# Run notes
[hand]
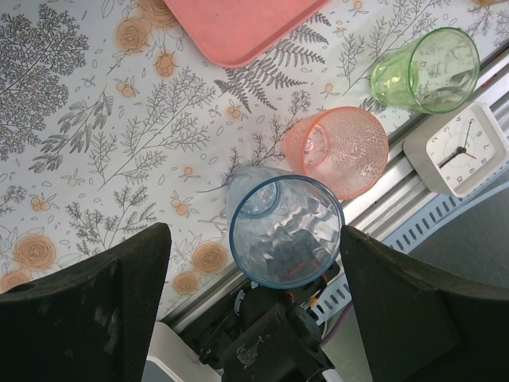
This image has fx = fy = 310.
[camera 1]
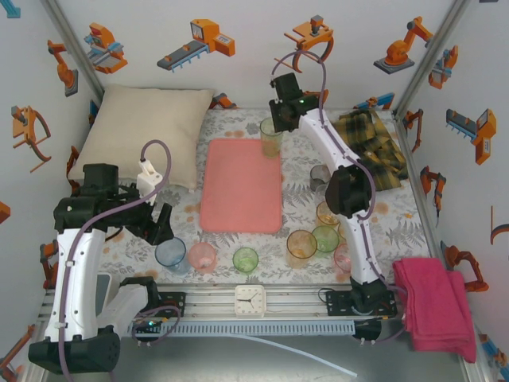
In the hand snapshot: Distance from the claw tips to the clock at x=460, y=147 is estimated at 316 mm.
